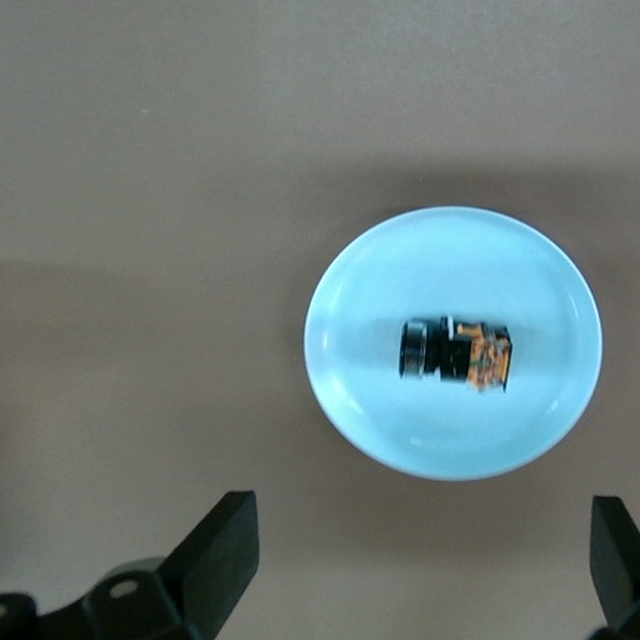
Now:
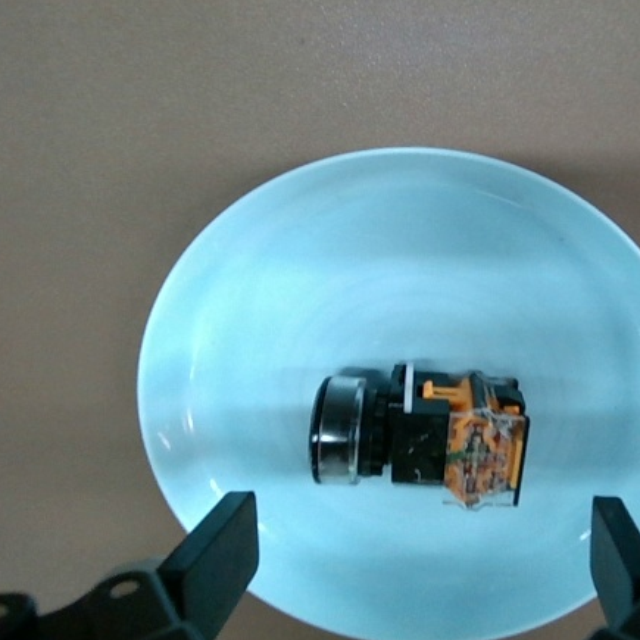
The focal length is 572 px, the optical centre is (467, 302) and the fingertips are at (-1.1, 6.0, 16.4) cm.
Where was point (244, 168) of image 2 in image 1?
[370, 209]
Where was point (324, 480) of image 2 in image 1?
[405, 376]
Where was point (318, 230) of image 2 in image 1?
[403, 244]
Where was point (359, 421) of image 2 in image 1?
[425, 345]
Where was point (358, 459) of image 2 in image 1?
[424, 365]
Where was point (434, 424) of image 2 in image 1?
[464, 346]
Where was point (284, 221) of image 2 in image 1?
[386, 239]
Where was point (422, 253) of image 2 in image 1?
[458, 258]
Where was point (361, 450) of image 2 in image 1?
[425, 360]
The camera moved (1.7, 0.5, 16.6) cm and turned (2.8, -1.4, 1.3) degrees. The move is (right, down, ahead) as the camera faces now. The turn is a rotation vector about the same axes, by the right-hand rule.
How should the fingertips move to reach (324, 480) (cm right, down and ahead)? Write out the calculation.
In image 1: (405, 376)
Lens distortion: small
Corrected for the turn = (405, 376) rotated by (-2.8, 1.4, -1.3) degrees = (421, 406)
Parallax in x = 421 - 324 = 97 px
Pixels from centre = 421 - 467 = -46 px
Depth = (focal length · move right - pixels from centre · move ahead) / parallax = (572 · 1.7 - (-46) · 16.6) / 97 = (972.4 - (-763.6)) / 97 = 1736 / 97 = 17.9 cm
Right of the camera = (x - centre x) · depth / focal length = (324 - 467) · 17.9 / 572 = -4.5 cm
Down from the camera = (y - centre y) · depth / focal length = (480 - 302) · 17.9 / 572 = 5.6 cm
From the fingertips = (right, down, depth) - fingertips = (-4.5, 5.6, 17.9) - (-1.1, 6.0, 16.4) = (-3.4, -0.4, 1.5) cm
Is that point where the fingertips would close? no
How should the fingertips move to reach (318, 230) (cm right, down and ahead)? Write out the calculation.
In image 1: (403, 244)
Lens distortion: small
Corrected for the turn = (403, 244) rotated by (-2.8, 1.4, -1.3) degrees = (416, 274)
Parallax in x = 416 - 318 = 98 px
Pixels from centre = 416 - 467 = -51 px
Depth = (focal length · move right - pixels from centre · move ahead) / parallax = (572 · 1.7 - (-51) · 16.6) / 98 = (972.4 - (-846.6)) / 98 = 1819 / 98 = 18.6 cm
Right of the camera = (x - centre x) · depth / focal length = (318 - 467) · 18.6 / 572 = -4.8 cm
Down from the camera = (y - centre y) · depth / focal length = (230 - 302) · 18.6 / 572 = -2.3 cm
From the fingertips = (right, down, depth) - fingertips = (-4.8, -2.3, 18.6) - (-1.1, 6.0, 16.4) = (-3.7, -8.3, 2.2) cm
Is that point where the fingertips would close? no
